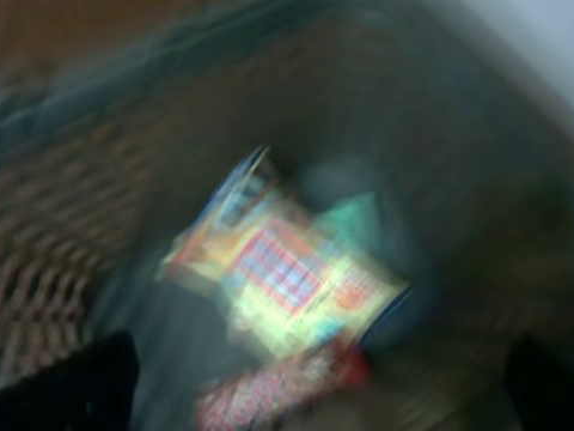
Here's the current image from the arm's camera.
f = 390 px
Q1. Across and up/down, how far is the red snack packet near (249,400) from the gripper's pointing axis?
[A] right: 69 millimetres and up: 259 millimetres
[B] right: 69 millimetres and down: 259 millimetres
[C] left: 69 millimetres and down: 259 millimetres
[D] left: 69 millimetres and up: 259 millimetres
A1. [C]

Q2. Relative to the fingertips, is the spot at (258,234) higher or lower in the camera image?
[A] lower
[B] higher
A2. [B]

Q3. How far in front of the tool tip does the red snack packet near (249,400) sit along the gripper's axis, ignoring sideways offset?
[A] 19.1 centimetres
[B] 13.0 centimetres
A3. [A]

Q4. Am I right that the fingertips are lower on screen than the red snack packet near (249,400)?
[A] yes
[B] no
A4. [B]

